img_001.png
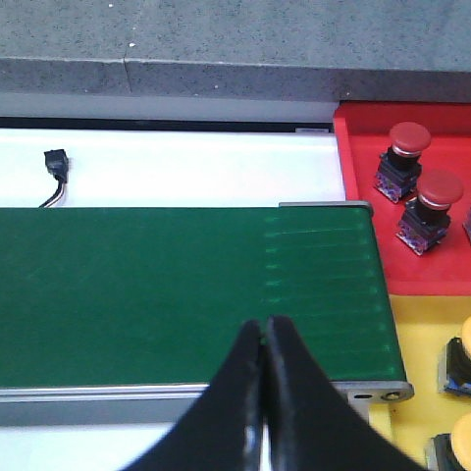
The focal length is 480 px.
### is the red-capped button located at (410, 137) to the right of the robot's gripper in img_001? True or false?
True

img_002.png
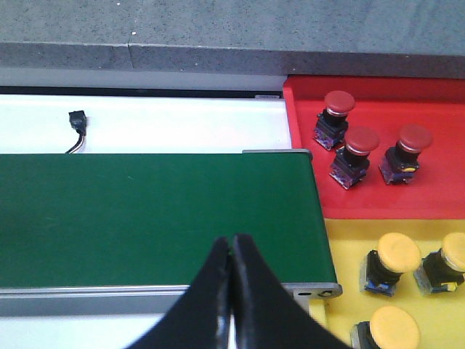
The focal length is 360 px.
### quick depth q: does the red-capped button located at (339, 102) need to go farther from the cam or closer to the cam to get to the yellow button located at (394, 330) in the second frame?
closer

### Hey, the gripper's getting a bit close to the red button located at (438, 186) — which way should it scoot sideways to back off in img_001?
left

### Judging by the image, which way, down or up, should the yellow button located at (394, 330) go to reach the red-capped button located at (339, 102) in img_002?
up

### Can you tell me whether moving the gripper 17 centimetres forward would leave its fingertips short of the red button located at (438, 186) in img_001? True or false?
True

